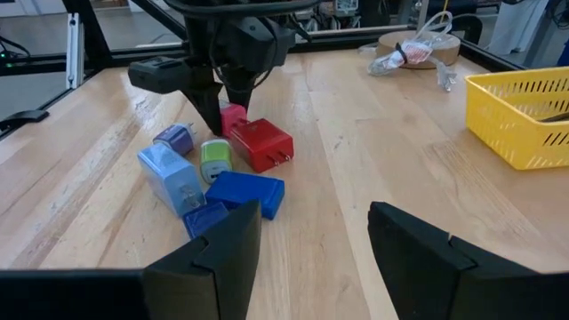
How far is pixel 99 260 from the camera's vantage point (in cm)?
21.6

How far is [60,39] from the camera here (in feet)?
12.049

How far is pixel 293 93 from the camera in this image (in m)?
0.442

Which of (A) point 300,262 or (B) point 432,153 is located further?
(B) point 432,153

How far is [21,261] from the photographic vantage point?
22.0 cm

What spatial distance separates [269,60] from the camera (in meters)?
0.265

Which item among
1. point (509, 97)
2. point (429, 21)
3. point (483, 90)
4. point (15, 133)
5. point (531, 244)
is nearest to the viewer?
point (531, 244)

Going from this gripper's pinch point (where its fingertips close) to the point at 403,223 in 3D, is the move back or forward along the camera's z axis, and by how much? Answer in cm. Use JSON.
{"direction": "back", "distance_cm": 2.8}

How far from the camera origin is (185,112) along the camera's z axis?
41.3 cm

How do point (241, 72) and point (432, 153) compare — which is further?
point (241, 72)

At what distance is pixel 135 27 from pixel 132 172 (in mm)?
4167

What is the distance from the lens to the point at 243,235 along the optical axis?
77 millimetres

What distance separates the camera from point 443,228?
0.222 metres

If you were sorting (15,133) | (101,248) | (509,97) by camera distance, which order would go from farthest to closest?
(15,133)
(509,97)
(101,248)

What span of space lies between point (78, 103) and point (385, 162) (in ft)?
1.575

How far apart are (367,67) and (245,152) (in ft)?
1.103

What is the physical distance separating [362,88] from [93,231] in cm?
38.7

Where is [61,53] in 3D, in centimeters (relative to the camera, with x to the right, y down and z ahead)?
(-50.4, -24.2, 64.0)

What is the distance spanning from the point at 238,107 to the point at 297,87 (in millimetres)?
152

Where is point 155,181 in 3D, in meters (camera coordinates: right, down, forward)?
(-0.113, 0.018, 0.248)

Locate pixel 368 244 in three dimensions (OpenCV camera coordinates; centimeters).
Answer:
(6.2, 6.2, 21.4)

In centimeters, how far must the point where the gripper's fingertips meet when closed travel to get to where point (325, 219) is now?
13.2

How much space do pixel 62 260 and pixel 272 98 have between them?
12.38 inches

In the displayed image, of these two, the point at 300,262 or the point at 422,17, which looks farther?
the point at 422,17

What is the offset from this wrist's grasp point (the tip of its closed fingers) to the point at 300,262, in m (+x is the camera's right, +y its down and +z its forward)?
(0.000, 0.054, 0.096)

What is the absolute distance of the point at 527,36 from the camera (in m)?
2.721

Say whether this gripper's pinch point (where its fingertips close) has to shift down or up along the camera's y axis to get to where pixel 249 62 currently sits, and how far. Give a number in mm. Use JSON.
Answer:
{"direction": "up", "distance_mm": 109}
